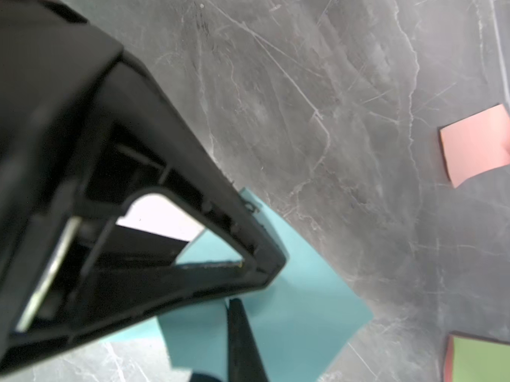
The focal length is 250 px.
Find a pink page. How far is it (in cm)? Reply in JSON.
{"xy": [480, 142], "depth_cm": 23.5}
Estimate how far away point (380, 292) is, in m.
0.229
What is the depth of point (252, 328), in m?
0.094
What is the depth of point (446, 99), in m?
0.232
